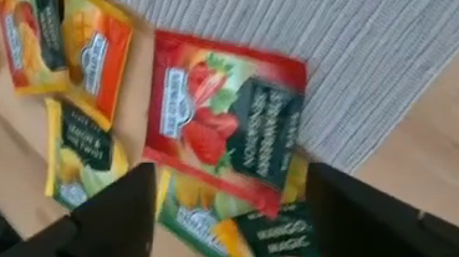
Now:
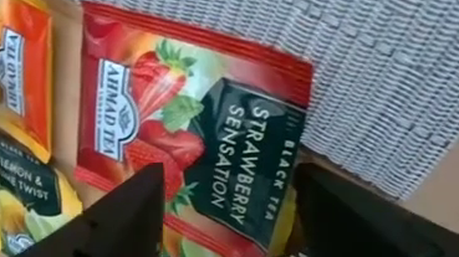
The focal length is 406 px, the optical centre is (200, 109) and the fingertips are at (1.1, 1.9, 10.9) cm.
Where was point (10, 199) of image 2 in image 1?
[70, 156]
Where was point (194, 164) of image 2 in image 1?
[232, 136]
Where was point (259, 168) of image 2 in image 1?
[275, 135]
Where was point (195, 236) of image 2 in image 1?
[229, 188]
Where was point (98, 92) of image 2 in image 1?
[165, 91]
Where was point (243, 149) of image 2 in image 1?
[264, 123]
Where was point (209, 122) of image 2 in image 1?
[242, 106]
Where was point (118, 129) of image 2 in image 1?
[178, 116]
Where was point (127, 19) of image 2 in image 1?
[188, 41]
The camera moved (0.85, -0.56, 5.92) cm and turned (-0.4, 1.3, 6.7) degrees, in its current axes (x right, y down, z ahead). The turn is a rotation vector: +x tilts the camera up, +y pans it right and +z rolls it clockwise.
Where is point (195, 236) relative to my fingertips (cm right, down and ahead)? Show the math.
In image 1: (229, 188)
Lens distortion: small
With the camera's turn undone = (229, 188) rotated by (0.4, -1.3, -6.7) degrees = (229, 182)
Shift in y = 182 - 236 = -54 px
Pixels from centre = 182 - 109 = 73 px
Depth = (focal length × move down - pixels from centre × move ahead) / shift = (406 × (-0.56) - 73 × 5.92) / (-54) = (-227.36 - 432.16) / (-54) = -659.52 / (-54) = 12.2 cm
Right of the camera = (x - centre x) × depth / focal length = (195 - 200) × 12.2 / 406 = -0.2 cm
Down from the camera = (y - centre y) × depth / focal length = (236 - 109) × 12.2 / 406 = 3.8 cm
Offset = (right, down, depth) - fingertips = (-0.2, 3.8, 12.2) - (1.1, 1.9, 10.9) = (-1.3, 1.9, 1.3) cm
Is that point where the fingertips would close? no
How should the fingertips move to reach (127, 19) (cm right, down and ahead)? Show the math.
In image 1: (188, 41)
Lens distortion: small
With the camera's turn undone = (188, 41) rotated by (0.4, -1.3, -6.7) degrees = (171, 40)
Shift in x = 171 - 127 = 44 px
Pixels from centre = 171 - 200 = -29 px
Depth = (focal length × move right - pixels from centre × move ahead) / shift = (406 × 0.85 - (-29) × 5.92) / 44 = (345.1 - (-171.68)) / 44 = 516.78 / 44 = 11.7 cm
Right of the camera = (x - centre x) × depth / focal length = (127 - 200) × 11.7 / 406 = -2.1 cm
Down from the camera = (y - centre y) × depth / focal length = (19 - 109) × 11.7 / 406 = -2.6 cm
Offset = (right, down, depth) - fingertips = (-2.1, -2.6, 11.7) - (1.1, 1.9, 10.9) = (-3.2, -4.5, 0.8) cm
Is that point where the fingertips would close? no
